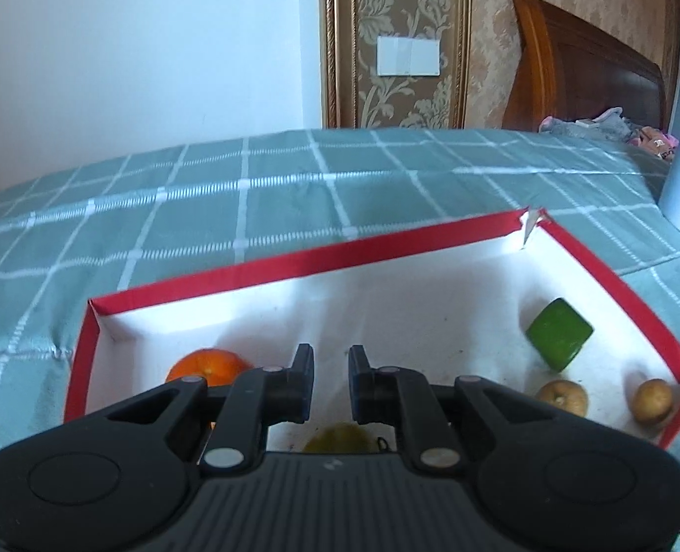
Prompt: Tell me how far into the scene the spot at pixel (176, 198) sits, measured from the camera.
Response: 34.8 centimetres

Prompt: Need to know if the spot at pixel (254, 5) is further from the camera than the spot at pixel (426, 33). (yes/no)
Response: no

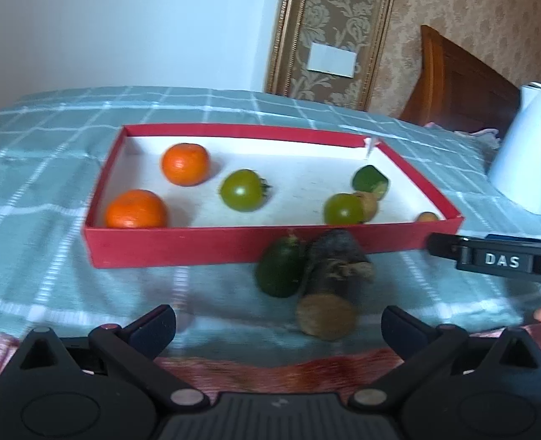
Prompt: Tell me how far into the scene the spot at pixel (353, 46) sits, measured from the camera.
Response: 88.1 centimetres

Prompt: Need to know if the spot at pixel (387, 30) is further from the camera than the spot at pixel (89, 139). (yes/no)
Response: yes

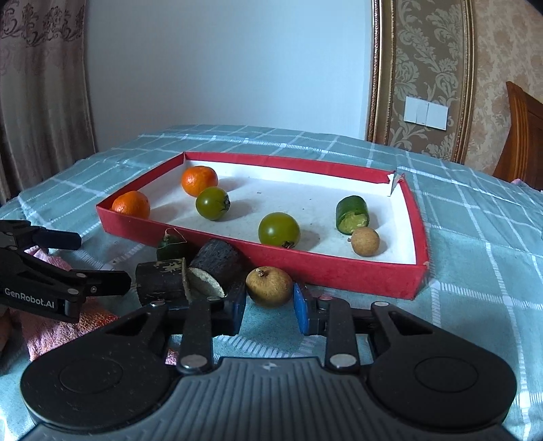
Prompt: Tell me how far into the scene the spot at pixel (377, 282) sits, measured from the camera.
Response: 16.6 centimetres

Prompt: Need to know if the spot at pixel (355, 298) is further from the camera than the spot at pixel (154, 294). (yes/no)
Response: yes

